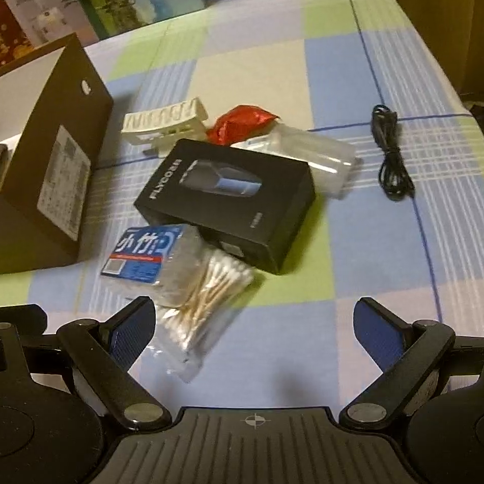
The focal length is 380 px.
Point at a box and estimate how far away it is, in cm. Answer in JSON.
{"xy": [248, 202], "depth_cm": 27.8}
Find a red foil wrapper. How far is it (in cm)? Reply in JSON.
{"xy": [243, 122], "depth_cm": 35.2}
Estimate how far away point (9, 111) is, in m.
0.455
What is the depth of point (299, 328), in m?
0.262
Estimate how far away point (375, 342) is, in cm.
10.9
